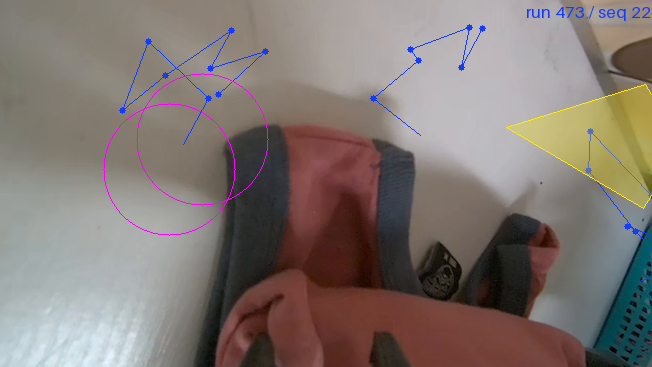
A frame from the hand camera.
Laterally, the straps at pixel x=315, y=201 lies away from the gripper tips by 0.3 cm left.
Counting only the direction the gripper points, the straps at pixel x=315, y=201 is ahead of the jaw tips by 5.2 cm.
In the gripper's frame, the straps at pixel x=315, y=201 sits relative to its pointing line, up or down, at 1.2 cm up.
